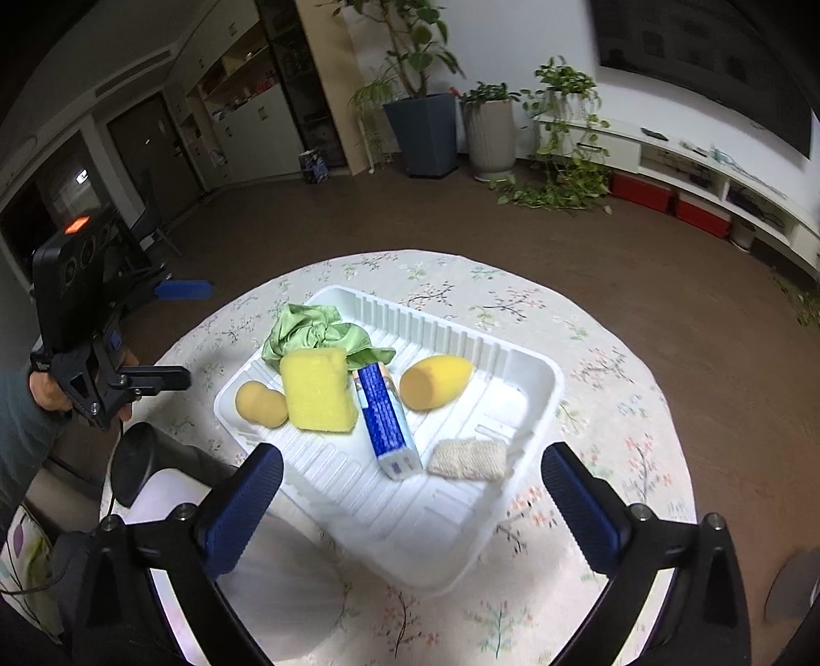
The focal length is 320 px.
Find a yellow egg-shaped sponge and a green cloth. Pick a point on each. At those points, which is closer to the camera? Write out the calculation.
Yellow egg-shaped sponge: at (436, 380), depth ≈ 23.2 cm
Green cloth: at (300, 327), depth ≈ 27.6 cm
Compare the depths: 23.2 < 27.6
Closer: yellow egg-shaped sponge
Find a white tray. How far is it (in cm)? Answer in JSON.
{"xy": [419, 530], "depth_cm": 19.8}
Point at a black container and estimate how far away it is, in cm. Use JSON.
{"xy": [423, 123], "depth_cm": 138.4}
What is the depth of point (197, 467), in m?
0.19
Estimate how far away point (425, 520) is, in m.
0.20
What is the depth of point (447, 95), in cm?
131.2
